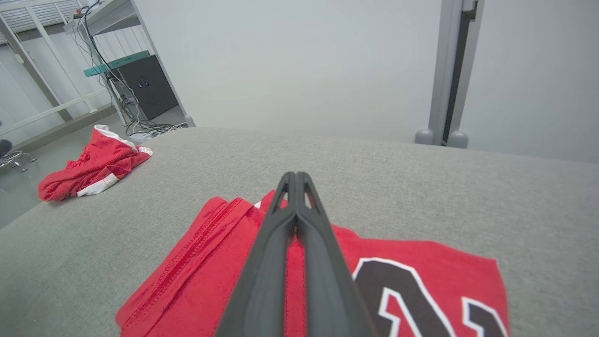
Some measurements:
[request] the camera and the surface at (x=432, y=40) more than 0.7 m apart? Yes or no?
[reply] No.
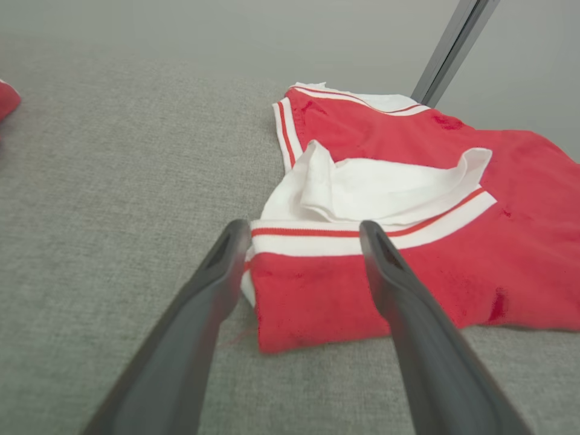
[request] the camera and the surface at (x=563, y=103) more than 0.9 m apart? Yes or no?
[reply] No.
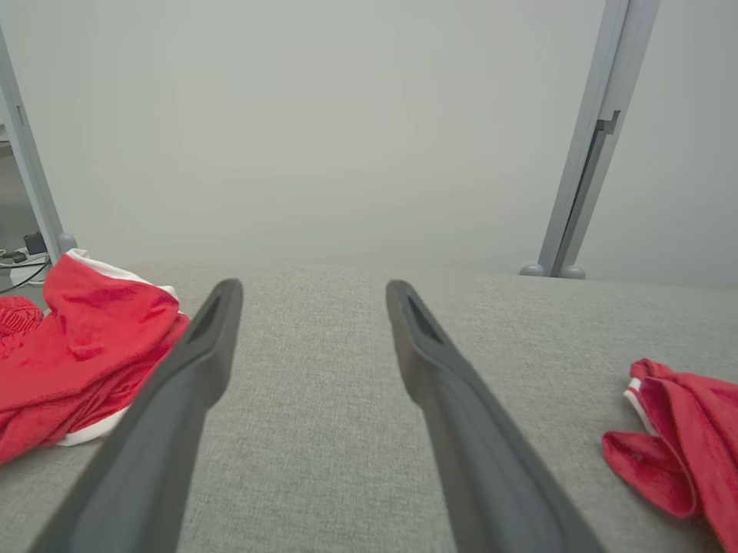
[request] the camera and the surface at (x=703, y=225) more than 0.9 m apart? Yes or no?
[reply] No.
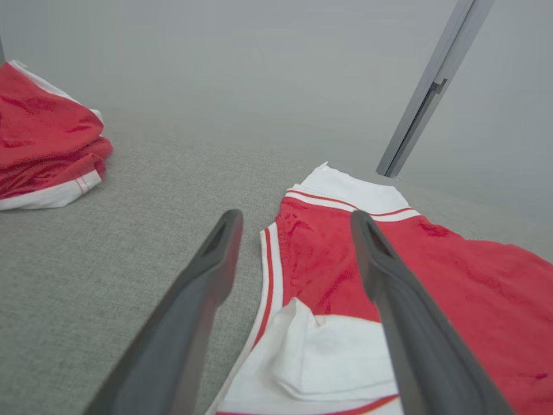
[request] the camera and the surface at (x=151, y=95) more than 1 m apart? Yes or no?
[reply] No.
